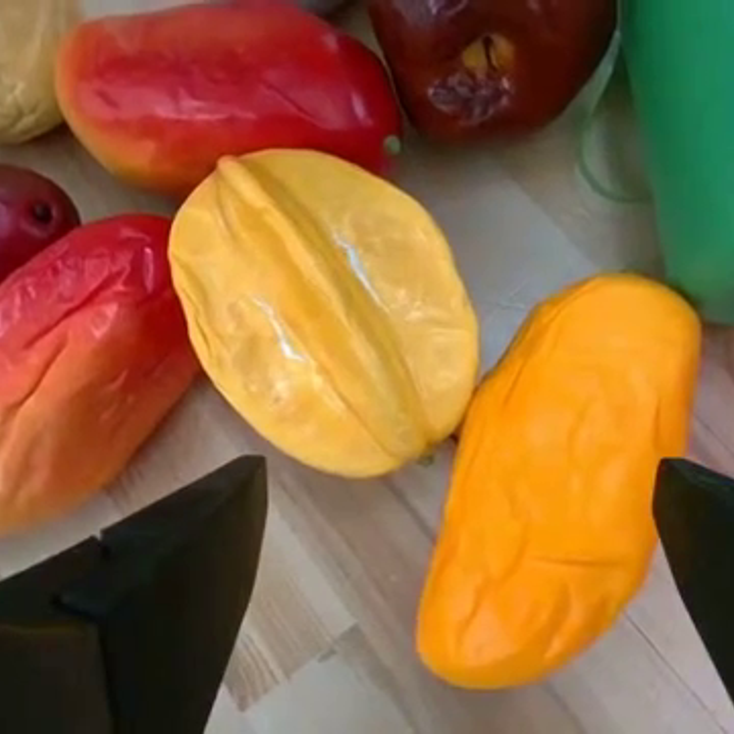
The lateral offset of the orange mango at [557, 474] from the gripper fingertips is 1.1 inches to the right.
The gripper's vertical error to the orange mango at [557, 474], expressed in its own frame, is 1.0 inches down.
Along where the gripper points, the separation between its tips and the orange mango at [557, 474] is 1.8 inches.
